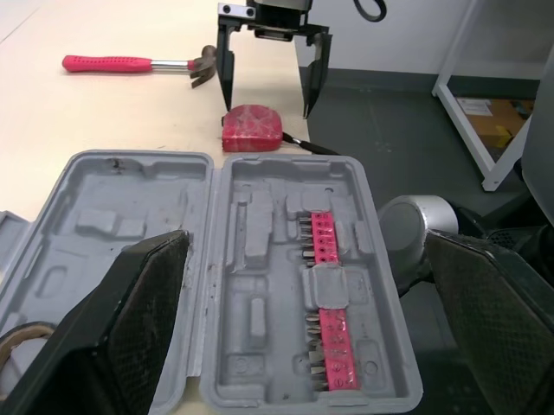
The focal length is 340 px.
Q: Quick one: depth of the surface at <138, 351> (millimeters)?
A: Close to 64 millimeters.
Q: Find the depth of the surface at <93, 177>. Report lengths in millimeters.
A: The surface at <93, 177> sits about 290 millimeters away.
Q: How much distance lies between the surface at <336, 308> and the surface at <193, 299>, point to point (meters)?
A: 0.088 meters
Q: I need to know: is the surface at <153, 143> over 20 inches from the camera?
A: no
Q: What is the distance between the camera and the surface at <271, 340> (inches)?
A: I'd estimate 8.3 inches.
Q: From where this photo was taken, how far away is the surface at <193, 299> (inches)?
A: I'd say 8.3 inches.
